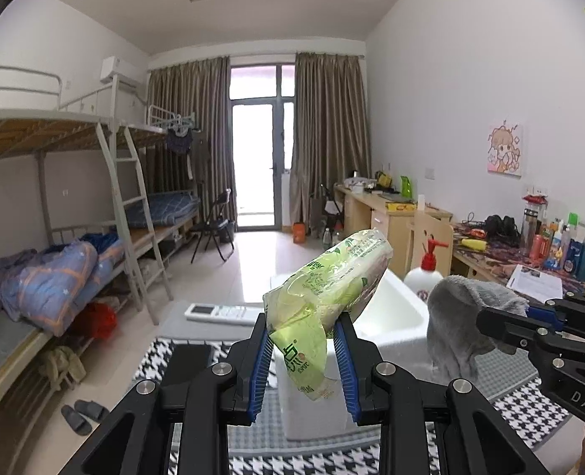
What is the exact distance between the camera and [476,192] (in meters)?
1.374

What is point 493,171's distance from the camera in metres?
1.187

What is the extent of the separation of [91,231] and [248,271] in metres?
1.603

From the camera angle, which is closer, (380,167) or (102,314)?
(102,314)

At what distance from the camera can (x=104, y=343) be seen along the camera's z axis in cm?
130.0

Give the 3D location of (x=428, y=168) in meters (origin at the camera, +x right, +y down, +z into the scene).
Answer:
(1.188, -0.623, 1.995)

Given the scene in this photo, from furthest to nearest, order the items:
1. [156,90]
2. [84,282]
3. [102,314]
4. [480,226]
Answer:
[156,90] → [102,314] → [480,226] → [84,282]

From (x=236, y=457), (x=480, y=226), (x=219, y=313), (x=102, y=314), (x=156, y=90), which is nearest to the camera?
(x=236, y=457)

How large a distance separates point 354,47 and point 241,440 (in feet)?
14.283

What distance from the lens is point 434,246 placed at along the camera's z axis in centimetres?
38.2

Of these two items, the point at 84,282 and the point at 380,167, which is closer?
the point at 84,282

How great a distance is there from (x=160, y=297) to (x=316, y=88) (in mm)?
3236

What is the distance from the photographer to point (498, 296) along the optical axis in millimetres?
125

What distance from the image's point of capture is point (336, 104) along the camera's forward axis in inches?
129.57

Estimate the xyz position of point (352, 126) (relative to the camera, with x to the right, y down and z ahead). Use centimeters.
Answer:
(83.6, -159.6, 338.2)

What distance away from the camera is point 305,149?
3.436 metres

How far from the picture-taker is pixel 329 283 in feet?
0.363

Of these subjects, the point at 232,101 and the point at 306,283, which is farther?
the point at 232,101

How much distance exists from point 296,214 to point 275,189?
495mm

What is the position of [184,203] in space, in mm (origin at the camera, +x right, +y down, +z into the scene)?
(-1380, -445, 3083)

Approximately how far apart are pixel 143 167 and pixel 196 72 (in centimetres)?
161.3

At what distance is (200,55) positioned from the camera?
2.986 m

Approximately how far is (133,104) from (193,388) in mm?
4099
